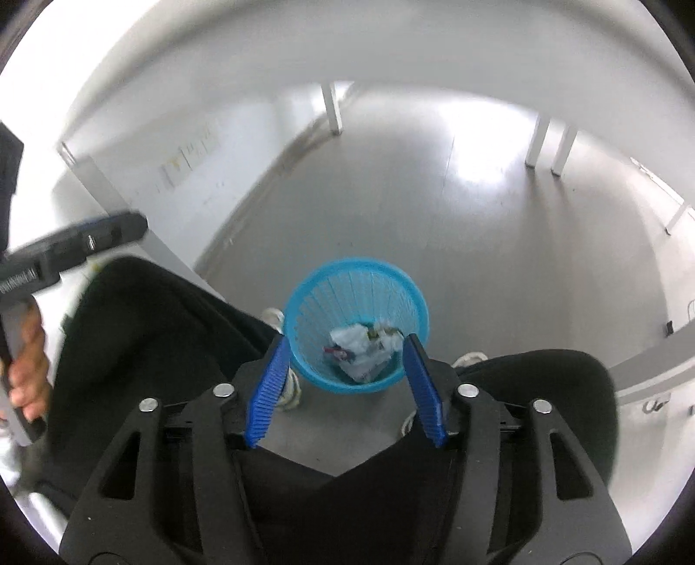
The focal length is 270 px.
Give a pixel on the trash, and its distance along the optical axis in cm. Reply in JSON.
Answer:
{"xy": [362, 352], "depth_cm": 61.7}

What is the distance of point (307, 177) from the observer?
1.100 m

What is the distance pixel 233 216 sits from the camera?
37.77 inches

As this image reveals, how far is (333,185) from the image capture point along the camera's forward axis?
1.042 m

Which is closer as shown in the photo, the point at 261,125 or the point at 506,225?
the point at 506,225

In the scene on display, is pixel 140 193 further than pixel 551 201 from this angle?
No

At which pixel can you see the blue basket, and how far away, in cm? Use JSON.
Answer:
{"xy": [303, 313], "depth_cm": 55.2}

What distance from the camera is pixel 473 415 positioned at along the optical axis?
2.47 inches

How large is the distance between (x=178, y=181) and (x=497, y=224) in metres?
1.076

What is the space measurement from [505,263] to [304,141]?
107.8cm

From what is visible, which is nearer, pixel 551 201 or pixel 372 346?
pixel 372 346

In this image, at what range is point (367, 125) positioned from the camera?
4.203 ft

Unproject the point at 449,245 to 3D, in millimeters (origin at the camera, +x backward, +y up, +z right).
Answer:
(-813, 99, 337)

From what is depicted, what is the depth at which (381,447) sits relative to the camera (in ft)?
1.789

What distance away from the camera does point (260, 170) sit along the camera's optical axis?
1026mm

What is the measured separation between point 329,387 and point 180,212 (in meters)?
0.704

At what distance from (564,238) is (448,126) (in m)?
0.852

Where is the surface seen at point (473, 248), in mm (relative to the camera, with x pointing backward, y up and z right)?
(-793, 88, 416)

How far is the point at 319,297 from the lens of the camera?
22.79 inches
